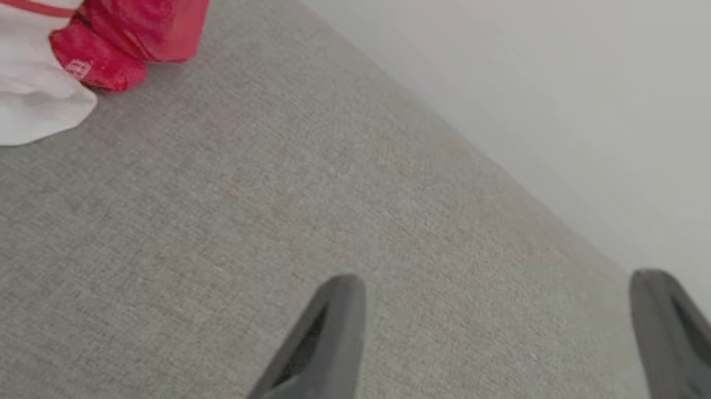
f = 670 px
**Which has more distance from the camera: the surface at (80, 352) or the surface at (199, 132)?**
surface at (199, 132)

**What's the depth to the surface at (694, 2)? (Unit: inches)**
19.1

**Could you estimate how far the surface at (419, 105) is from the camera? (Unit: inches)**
15.9

